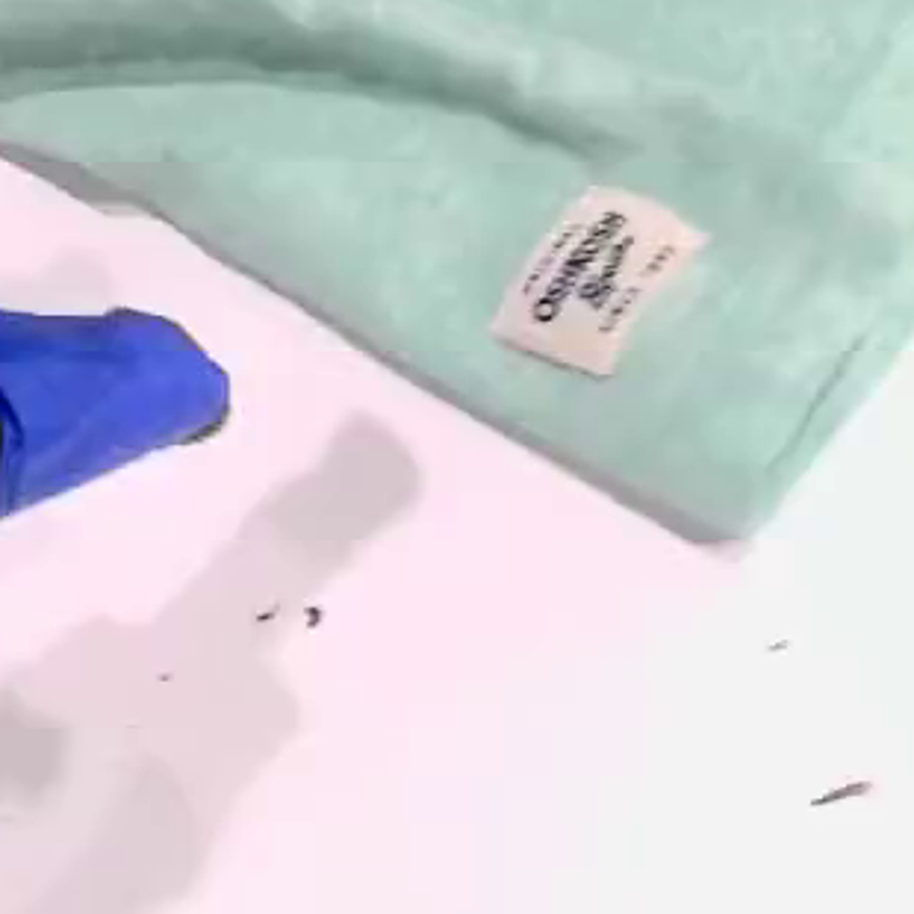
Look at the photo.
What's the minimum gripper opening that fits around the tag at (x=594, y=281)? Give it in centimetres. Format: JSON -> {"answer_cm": 1.8}
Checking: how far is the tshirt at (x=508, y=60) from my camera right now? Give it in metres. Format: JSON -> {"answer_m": 0.187}
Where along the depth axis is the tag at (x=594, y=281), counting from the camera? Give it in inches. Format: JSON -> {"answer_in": 7.0}
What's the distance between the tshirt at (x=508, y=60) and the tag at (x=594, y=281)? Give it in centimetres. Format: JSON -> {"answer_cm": 4.0}
